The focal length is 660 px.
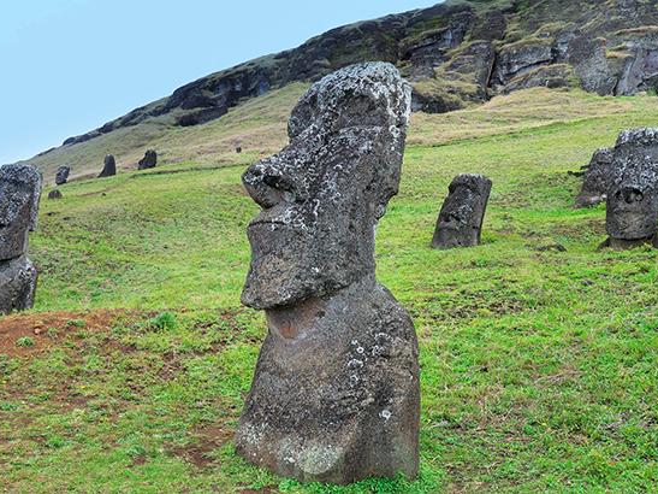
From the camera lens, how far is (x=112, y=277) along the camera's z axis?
67.1ft

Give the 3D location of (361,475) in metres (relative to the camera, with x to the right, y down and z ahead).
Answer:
(0.30, 2.09, 6.02)

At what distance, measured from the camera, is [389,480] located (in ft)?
19.9

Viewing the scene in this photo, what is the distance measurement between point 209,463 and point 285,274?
204 centimetres

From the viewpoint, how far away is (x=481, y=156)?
37824mm

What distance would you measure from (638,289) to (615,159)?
7.46 metres

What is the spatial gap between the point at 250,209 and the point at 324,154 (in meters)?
23.9

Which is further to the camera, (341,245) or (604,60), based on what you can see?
(604,60)

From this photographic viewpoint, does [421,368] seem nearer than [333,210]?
No

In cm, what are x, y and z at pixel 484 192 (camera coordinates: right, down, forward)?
(491, -173, 2084)

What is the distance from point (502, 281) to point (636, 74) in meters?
69.7

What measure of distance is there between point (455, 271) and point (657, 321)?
20.6 feet

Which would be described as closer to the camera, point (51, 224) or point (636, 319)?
point (636, 319)

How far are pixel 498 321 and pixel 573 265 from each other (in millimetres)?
4062

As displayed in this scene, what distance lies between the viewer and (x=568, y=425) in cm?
743

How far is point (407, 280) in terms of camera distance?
15258 mm

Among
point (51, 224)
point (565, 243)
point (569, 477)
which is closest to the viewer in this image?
point (569, 477)

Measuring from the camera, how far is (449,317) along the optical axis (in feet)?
38.7

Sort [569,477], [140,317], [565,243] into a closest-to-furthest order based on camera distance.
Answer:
[569,477] < [140,317] < [565,243]

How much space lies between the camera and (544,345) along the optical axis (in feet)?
32.1

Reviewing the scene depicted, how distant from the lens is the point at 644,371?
27.1 feet

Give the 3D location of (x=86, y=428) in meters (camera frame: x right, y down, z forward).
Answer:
(-2.79, 2.08, 7.53)

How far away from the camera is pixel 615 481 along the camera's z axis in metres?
6.10
